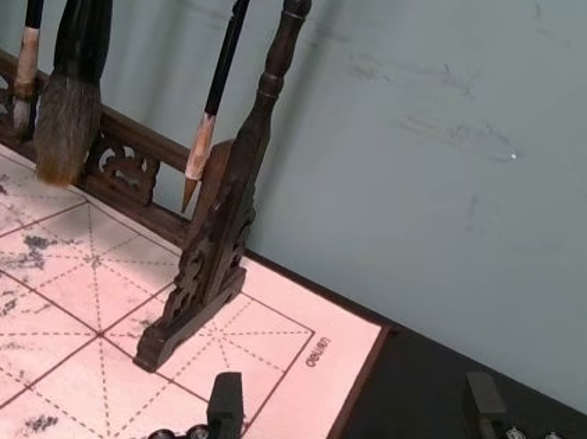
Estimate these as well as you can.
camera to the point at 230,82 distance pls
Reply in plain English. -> The point at 230,82 lies at roughly 41.3 cm from the camera.
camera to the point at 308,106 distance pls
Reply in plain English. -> The point at 308,106 lies at roughly 39.8 cm from the camera.
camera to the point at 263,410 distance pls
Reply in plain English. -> The point at 263,410 lies at roughly 30.3 cm from the camera.
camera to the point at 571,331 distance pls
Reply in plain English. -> The point at 571,331 lies at roughly 37.9 cm from the camera.
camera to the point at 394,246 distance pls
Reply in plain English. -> The point at 394,246 lies at roughly 40.7 cm from the camera.
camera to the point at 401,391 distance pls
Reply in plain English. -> The point at 401,391 lies at roughly 34.5 cm from the camera.
